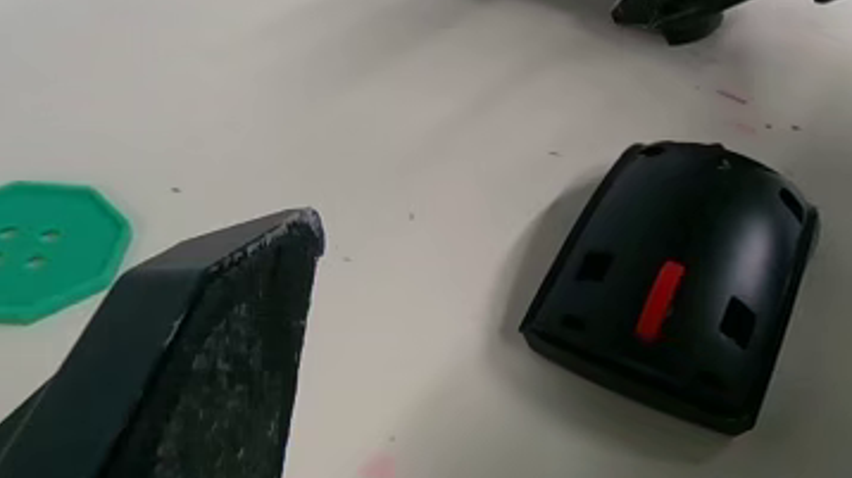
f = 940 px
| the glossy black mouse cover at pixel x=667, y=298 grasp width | 5.9 centimeters |
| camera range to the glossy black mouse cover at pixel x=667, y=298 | 22.4 centimeters |
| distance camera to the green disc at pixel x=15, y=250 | 22.2 centimeters |
